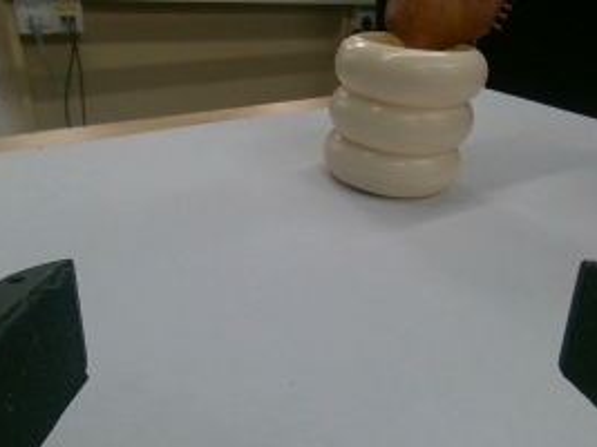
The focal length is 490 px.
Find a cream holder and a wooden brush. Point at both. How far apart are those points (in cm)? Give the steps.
Cream holder: pixel (401, 108), depth ≈ 31.9 cm
Wooden brush: pixel (437, 25), depth ≈ 32.6 cm
Gap in the image plane ≈ 6.4 cm
Depth gap = 32.6 - 31.9 = 0.7 cm
Straight-line distance = sqrt(gap in the image plane^2 + depth gap^2) = sqrt(6.4^2 + 0.7^2) = 6.4 cm
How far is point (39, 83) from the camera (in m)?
1.406
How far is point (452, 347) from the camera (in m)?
0.224
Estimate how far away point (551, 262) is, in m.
0.294
